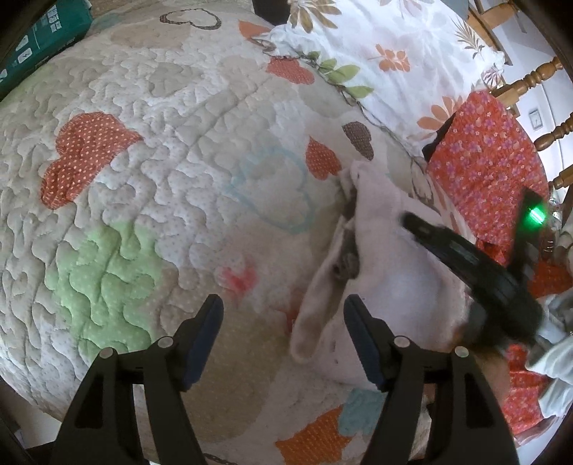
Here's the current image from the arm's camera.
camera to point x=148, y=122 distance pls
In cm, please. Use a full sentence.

Relative to the camera, point x=148, y=122 sits at a depth of 14.2 centimetres.

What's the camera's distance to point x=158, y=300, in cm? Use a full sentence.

Relative to the camera, point x=158, y=300 sits at a depth of 11.6 centimetres.

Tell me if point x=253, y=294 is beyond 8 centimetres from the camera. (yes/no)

Yes

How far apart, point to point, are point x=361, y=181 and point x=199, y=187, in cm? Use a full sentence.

Taking depth into account, point x=361, y=181 and point x=199, y=187 are 16.3 centimetres apart.

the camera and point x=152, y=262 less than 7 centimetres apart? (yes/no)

No

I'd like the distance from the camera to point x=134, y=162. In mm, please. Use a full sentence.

The camera is separated from point x=134, y=162 by 129 millimetres.

